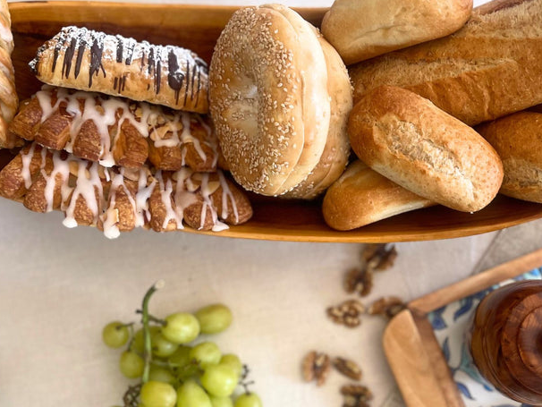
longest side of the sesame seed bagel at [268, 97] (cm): 10.8
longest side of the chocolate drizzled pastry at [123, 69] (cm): 10.0
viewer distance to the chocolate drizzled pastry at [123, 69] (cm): 48.9
